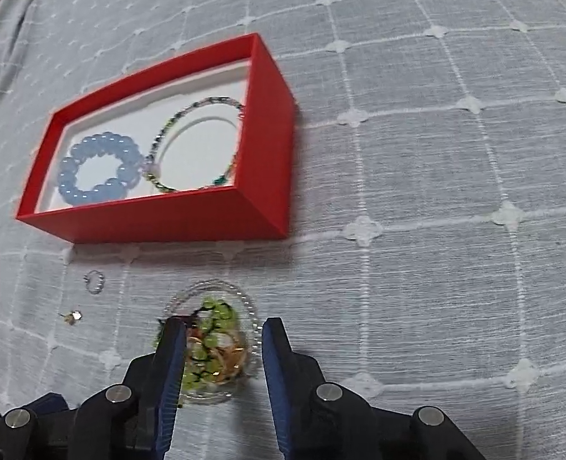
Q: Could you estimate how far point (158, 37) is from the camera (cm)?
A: 30.9 centimetres
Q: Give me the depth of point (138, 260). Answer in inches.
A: 7.8 inches
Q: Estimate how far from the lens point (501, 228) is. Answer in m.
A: 0.133 metres
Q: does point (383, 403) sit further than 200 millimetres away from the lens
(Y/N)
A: N
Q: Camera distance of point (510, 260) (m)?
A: 0.126 metres
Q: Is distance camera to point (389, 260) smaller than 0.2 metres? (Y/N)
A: Y
